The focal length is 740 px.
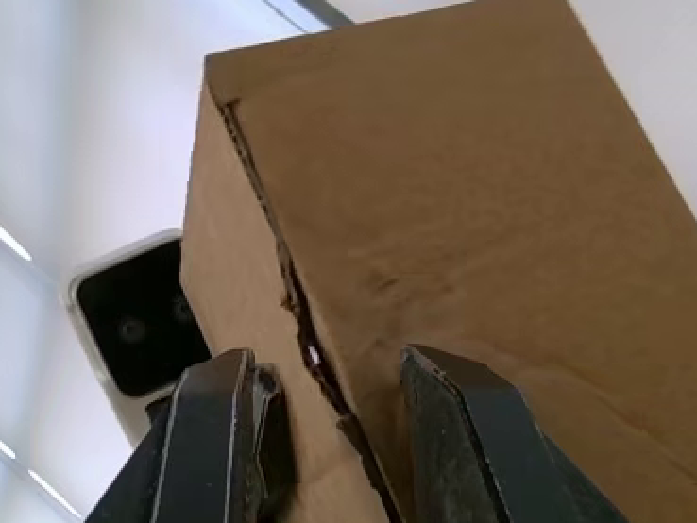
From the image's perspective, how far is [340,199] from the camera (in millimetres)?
114

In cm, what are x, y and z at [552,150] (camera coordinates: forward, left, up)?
(12.7, -3.3, 1.8)

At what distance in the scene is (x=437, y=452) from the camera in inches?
3.19

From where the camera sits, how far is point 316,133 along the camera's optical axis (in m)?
0.117

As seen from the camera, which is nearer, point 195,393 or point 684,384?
point 195,393

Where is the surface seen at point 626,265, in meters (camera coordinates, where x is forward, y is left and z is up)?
(0.121, -0.044, -0.001)

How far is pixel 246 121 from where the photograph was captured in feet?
0.376

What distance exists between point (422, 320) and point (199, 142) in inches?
1.96

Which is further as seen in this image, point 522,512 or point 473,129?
point 473,129

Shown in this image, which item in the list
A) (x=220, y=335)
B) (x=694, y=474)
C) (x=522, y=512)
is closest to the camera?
(x=522, y=512)

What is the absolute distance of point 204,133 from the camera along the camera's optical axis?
0.123m

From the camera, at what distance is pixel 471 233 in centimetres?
11.7

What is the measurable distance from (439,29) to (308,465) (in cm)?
7.7

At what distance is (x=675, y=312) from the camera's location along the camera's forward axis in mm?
119

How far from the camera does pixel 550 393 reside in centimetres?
10.9

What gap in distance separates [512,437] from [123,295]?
6.35 inches

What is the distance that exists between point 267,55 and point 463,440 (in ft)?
0.239

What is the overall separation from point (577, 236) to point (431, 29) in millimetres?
42

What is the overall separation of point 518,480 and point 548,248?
0.192 feet

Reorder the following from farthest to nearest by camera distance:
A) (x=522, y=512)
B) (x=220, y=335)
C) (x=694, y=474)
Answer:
1. (x=220, y=335)
2. (x=694, y=474)
3. (x=522, y=512)

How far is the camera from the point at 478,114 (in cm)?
12.6

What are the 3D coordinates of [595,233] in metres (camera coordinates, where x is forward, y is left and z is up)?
(0.122, -0.039, 0.004)

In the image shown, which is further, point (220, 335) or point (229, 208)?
point (220, 335)
